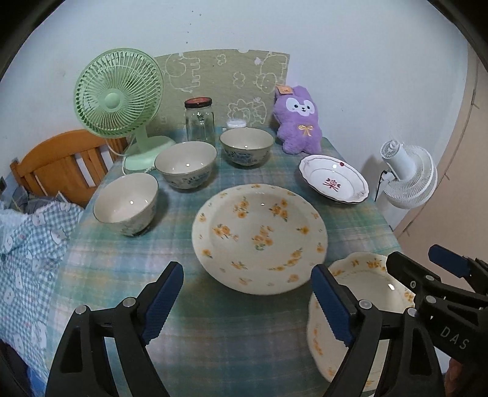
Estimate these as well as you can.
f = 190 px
How wide should I open the fingers to get around the large round yellow-flowered plate? -> 20.3 centimeters
How far is the large round yellow-flowered plate from me, looking through this camera? -> 30.1 centimeters
i need the depth for the red flower -> 41.1 centimeters
In terms of depth, which comes first from the camera: the green desk fan or the purple plush rabbit? -> the green desk fan
